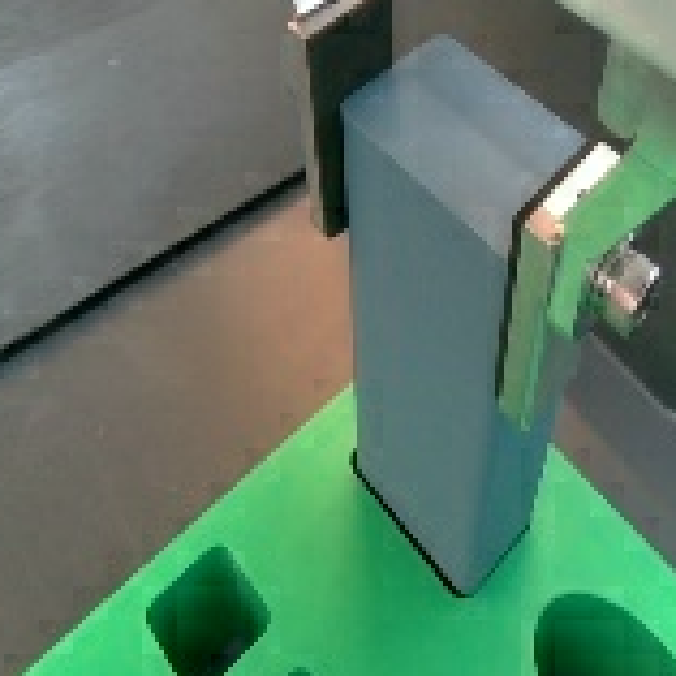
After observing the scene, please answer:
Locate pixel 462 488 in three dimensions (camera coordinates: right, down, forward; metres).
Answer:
(0.031, 0.028, 0.162)

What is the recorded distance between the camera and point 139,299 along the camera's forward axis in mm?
324

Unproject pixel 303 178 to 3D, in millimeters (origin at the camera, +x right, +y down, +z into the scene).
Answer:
(-17, -63, 369)

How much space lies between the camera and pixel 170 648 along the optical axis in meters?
0.206

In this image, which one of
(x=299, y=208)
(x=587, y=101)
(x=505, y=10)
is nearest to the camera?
(x=587, y=101)

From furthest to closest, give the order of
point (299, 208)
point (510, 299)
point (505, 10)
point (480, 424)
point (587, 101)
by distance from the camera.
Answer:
point (299, 208) → point (505, 10) → point (587, 101) → point (480, 424) → point (510, 299)

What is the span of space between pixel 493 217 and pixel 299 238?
0.758 feet

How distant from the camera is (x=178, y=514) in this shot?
26.4cm

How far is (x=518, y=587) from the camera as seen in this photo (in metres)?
0.191

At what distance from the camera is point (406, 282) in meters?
0.143

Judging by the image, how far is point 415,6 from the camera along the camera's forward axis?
0.362 meters

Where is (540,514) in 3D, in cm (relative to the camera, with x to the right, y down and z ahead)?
(6.4, 4.2, 20.4)

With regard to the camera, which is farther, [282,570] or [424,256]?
[282,570]

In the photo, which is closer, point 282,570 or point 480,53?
point 282,570

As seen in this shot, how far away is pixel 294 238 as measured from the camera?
0.345 meters

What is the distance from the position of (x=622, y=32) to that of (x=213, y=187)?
284 millimetres

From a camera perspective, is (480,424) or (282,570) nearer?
(480,424)

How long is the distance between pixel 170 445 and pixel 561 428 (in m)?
0.165

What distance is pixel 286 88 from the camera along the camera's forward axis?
0.363 meters

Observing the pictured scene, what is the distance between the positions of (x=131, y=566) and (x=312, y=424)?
0.280ft

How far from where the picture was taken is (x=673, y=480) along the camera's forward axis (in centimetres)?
26.7

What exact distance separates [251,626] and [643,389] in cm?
19.0

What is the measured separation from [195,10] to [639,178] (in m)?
0.294
